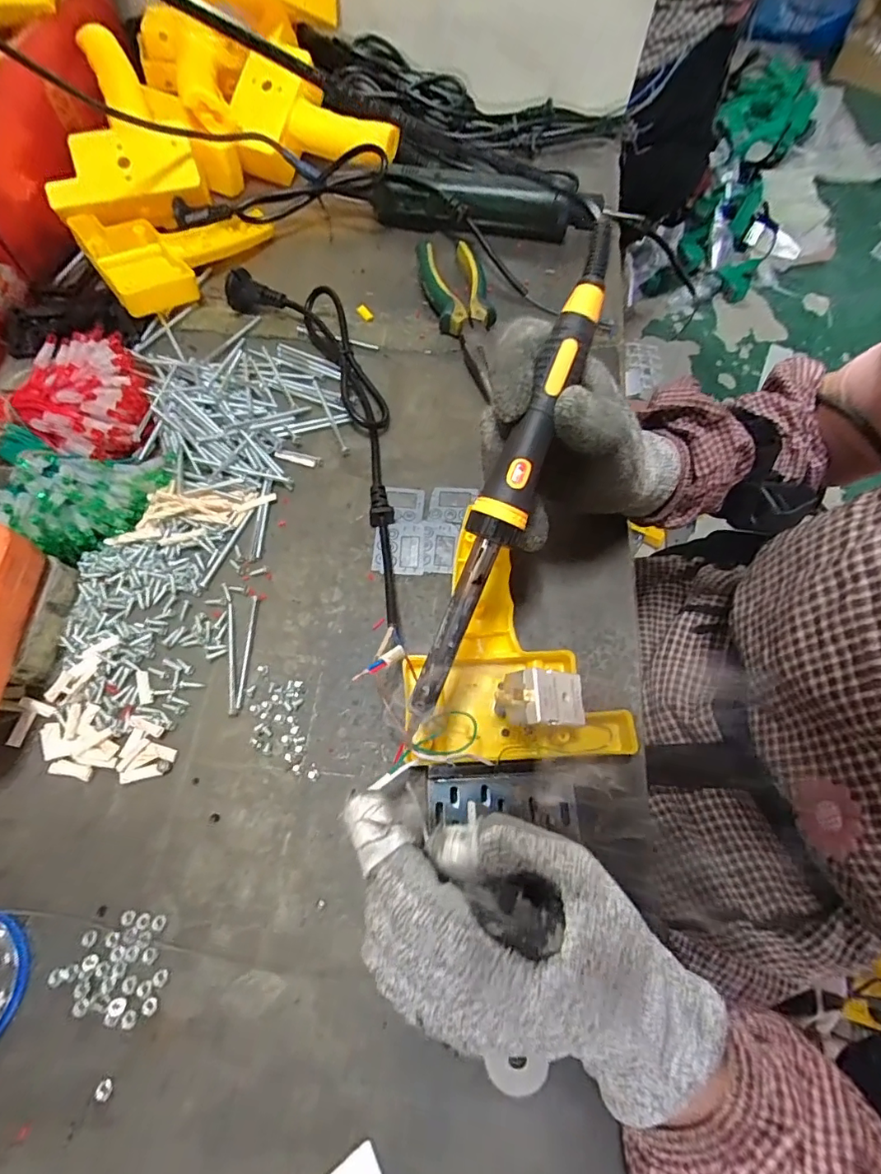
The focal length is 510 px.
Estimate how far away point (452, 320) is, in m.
0.421
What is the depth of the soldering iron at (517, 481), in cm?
22.7
